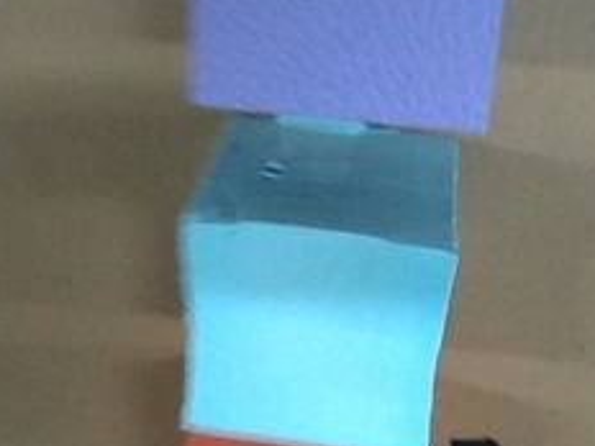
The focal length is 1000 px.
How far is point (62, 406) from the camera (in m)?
0.33
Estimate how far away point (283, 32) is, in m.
0.20
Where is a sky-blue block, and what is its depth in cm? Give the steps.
Position in the image: (321, 221)
Opposite edges: (182, 262), (448, 304)
Apparent size = √((448 − 182)² + (304 − 262)²) = 269 px
Physical size ≈ 5.7 cm
Depth = focal length × physical size / apparent size = 1000 × 5.7 / 269 = 21.2 cm
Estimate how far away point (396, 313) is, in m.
0.21
